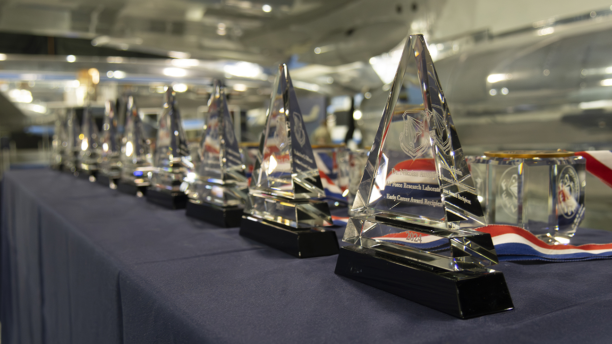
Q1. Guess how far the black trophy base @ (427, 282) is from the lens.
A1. Its depth is about 40.3 cm.

